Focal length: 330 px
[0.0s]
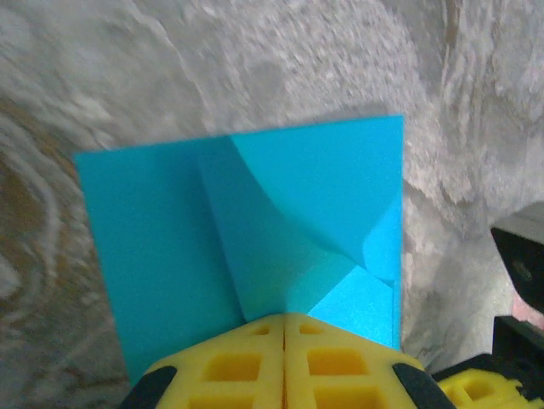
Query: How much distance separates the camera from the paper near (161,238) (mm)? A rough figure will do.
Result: 72 millimeters
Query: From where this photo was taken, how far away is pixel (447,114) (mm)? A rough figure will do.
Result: 143 millimeters
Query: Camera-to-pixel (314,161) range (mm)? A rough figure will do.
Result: 94 millimeters
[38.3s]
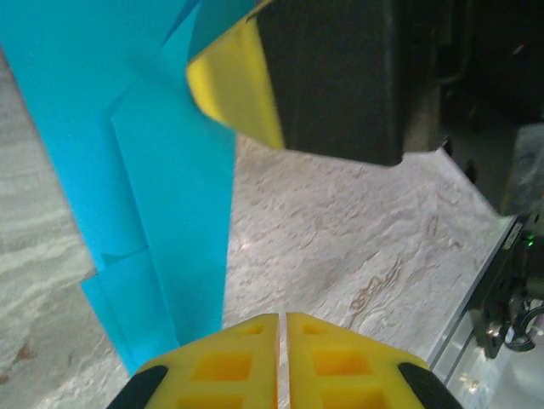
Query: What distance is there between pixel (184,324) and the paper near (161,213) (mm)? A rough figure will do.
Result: 41 millimeters
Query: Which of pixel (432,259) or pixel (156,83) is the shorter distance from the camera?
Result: Pixel (156,83)
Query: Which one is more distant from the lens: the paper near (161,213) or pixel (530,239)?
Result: Pixel (530,239)
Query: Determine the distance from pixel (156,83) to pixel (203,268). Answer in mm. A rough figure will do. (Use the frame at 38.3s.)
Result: 65 millimeters
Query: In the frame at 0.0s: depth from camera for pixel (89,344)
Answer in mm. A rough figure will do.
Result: 64 millimeters
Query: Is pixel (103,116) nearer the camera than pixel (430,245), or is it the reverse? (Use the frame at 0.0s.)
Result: Pixel (103,116)
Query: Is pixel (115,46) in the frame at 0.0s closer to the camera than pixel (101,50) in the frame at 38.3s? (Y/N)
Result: Y
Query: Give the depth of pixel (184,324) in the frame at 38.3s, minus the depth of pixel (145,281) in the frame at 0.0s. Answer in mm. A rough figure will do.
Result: 49 millimeters
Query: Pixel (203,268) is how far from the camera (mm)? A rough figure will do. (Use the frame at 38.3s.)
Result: 122 millimeters
